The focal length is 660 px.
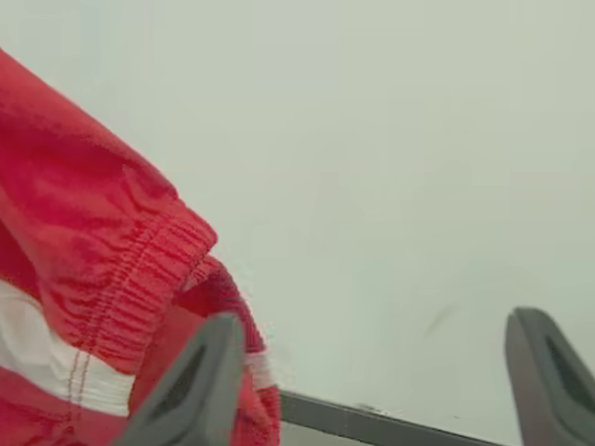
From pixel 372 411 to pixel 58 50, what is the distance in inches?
17.56

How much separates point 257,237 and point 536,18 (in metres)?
0.30

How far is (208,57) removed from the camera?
549 millimetres

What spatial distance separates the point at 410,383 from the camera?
2.048 ft

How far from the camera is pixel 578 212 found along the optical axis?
478 mm

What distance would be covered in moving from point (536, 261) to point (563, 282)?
0.03 meters

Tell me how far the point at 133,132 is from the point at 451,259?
0.30m

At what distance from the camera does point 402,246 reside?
0.56 metres

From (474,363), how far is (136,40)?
0.40 metres

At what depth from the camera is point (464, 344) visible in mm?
575

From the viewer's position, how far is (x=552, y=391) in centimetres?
8.4

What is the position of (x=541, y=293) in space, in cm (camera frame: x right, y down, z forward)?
(19.6, 5.6, 51.9)

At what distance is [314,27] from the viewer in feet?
1.64

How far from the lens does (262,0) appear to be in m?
0.51

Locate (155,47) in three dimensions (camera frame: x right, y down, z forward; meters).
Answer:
(-0.113, -0.139, 0.565)

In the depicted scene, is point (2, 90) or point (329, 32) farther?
point (329, 32)

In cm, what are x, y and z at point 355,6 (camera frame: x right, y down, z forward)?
(4.1, -14.8, 48.0)

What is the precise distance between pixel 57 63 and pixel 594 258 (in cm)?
47.9

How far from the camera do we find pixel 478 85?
468 millimetres
